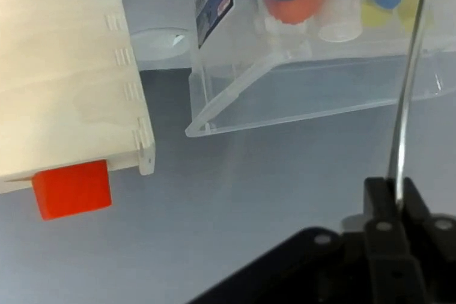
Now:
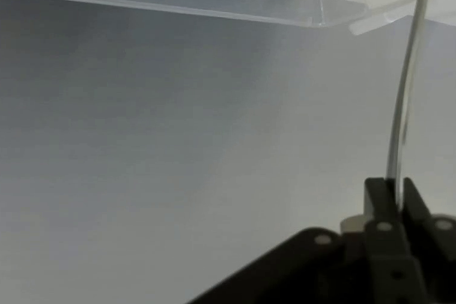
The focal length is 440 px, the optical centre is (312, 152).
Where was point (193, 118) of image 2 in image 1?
[337, 188]
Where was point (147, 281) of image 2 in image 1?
out of view
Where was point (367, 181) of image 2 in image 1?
on the gripper
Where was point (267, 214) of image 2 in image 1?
hidden
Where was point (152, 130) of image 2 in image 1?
[307, 204]
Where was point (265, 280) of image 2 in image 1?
on the gripper
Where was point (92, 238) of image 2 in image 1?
hidden
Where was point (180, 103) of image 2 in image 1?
[325, 178]
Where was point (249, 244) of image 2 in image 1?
hidden
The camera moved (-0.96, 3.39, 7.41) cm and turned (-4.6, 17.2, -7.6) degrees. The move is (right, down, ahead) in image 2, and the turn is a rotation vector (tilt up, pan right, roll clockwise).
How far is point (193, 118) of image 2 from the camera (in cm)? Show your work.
In image 1: (337, 188)
Lens distortion: small
With the camera's turn undone = (337, 188) rotated by (4.6, -17.2, 7.6) degrees = (200, 147)
Disparity in y = 147 − 118 = 29 px
Pixels from centre = 147 − 152 = -5 px
Depth = (focal length × move down − pixels from centre × move ahead) ÷ disparity = (440 × 3.39 − (-5) × 7.41) ÷ 29 = (1491.6 − (-37.05)) ÷ 29 = 1528.65 ÷ 29 = 52.7 cm
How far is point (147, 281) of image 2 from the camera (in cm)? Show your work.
In image 1: out of view, so can't triangulate
Estimated depth ≈ 47.6 cm
